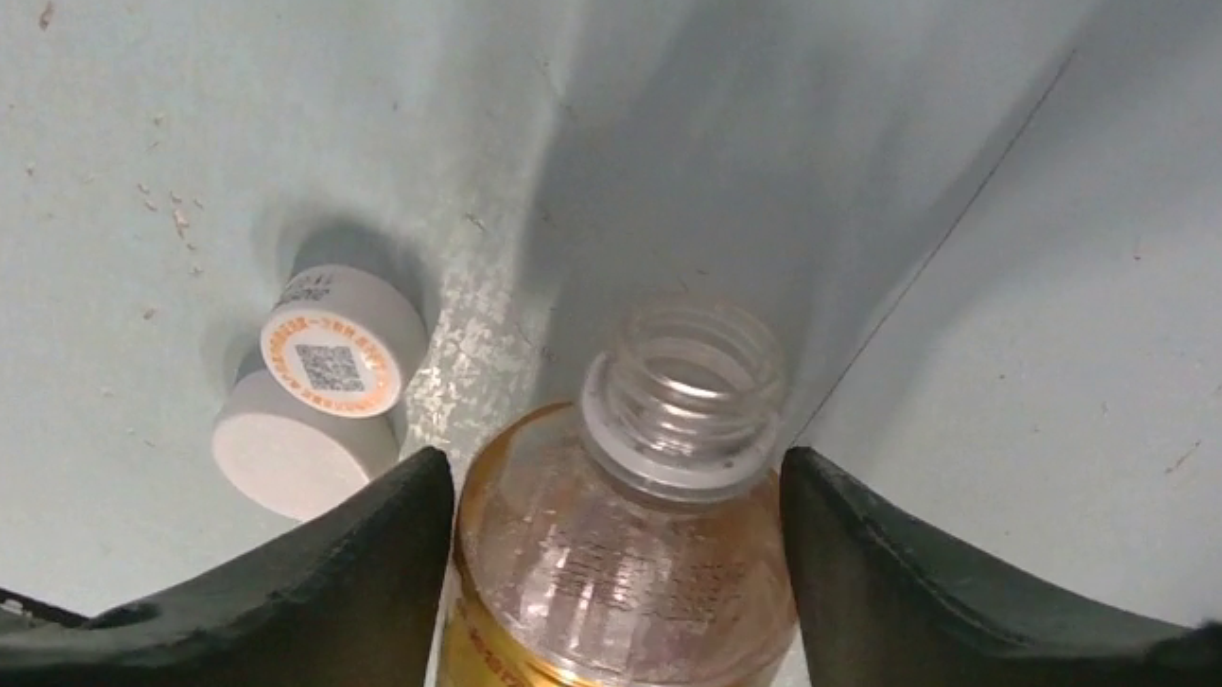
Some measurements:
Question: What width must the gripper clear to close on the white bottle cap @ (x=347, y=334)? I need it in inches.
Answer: Approx. 1.1 inches.

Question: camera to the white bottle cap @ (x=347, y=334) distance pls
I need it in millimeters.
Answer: Approx. 152 millimeters.

